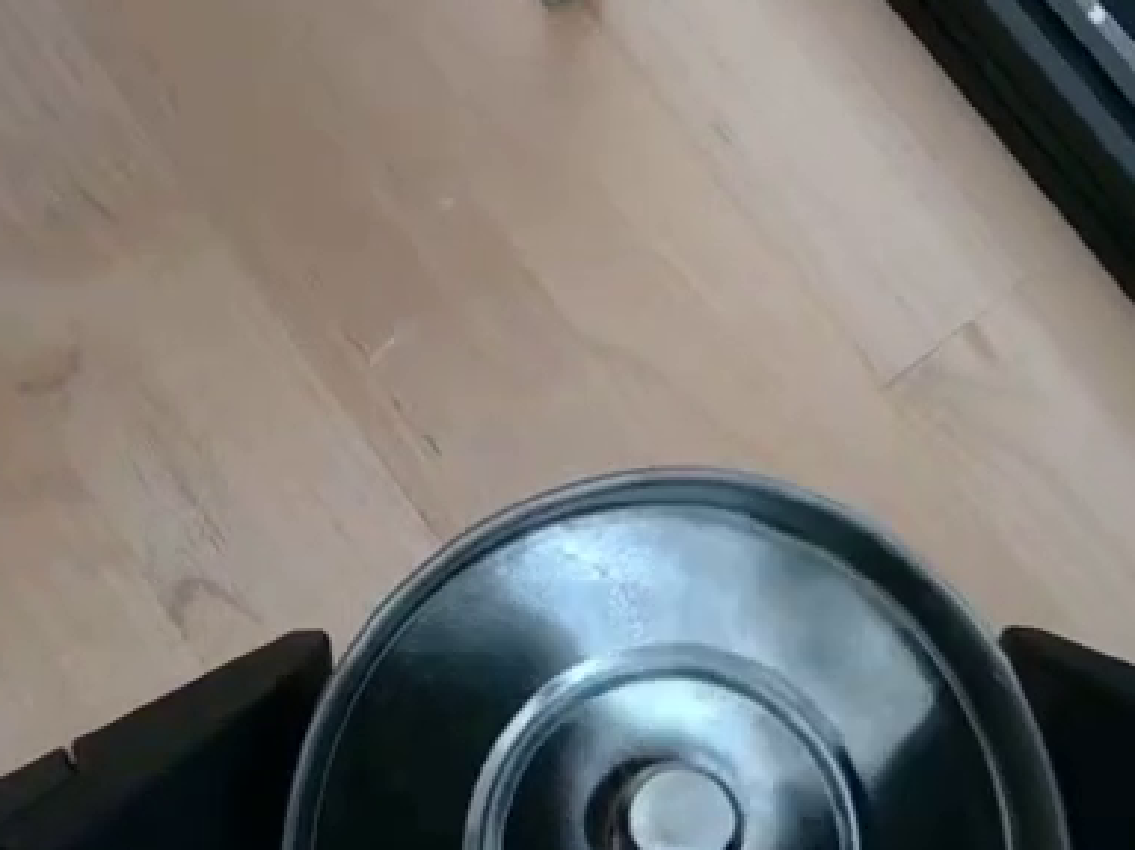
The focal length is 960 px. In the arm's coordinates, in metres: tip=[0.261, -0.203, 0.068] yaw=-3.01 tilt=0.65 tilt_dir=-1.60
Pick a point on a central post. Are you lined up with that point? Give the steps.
Central post: pixel (671, 824)
Going straight down, the gripper lands at: (660, 669)
Error right in the picture ≈ -0.006 m
Error up in the picture ≈ -0.015 m
Picture right, in the arm's axes = (cos(yaw), sin(yaw)) = (cos(-3.01), sin(-3.01)) = (-0.991, -0.131)
Picture up, in the arm's axes = (-sin(yaw), cos(yaw)) = (0.131, -0.991)
Move = error right · picture right + error up · picture up = -0.006 · (-0.991, -0.131) + (-0.015) · (0.131, -0.991) = (0.004, 0.016) m
New position = tip + move = (0.261, -0.203) + (0.004, 0.016) = (0.265, -0.187) m
Length of the move = √(0.004² + 0.016²) = 0.016 m
Lined up (within 0.02 m)? 0.016 < 0.02, so yes
